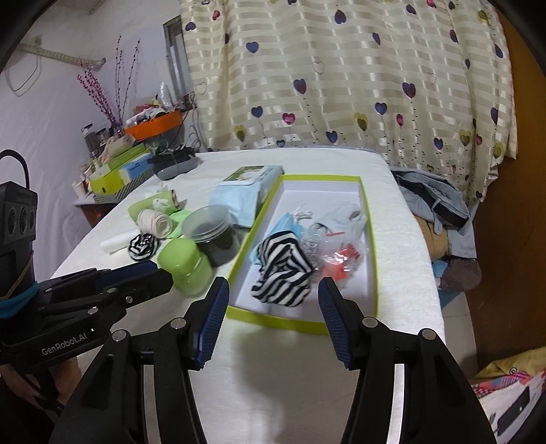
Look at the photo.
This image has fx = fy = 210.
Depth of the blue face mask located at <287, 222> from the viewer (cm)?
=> 28.0cm
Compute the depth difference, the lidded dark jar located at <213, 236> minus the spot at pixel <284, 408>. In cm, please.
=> 11.9cm
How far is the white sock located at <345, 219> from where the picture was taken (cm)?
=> 24.0cm
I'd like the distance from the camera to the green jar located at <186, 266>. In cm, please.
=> 21.5cm
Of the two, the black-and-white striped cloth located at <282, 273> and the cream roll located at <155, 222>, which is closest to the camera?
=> the black-and-white striped cloth
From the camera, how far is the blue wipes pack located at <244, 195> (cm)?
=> 30.8cm
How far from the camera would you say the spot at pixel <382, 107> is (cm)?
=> 56.7cm
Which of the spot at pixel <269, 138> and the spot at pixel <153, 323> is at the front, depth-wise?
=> the spot at pixel <153, 323>
